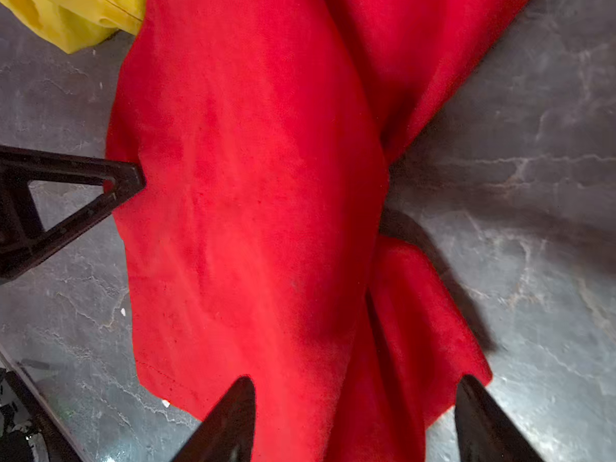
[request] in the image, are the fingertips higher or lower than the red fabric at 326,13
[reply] lower
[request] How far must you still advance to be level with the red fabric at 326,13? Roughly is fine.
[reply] ~7 centimetres
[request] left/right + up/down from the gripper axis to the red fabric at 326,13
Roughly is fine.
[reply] left by 1 centimetre, up by 9 centimetres
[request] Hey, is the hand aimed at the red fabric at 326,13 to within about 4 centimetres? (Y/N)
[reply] N
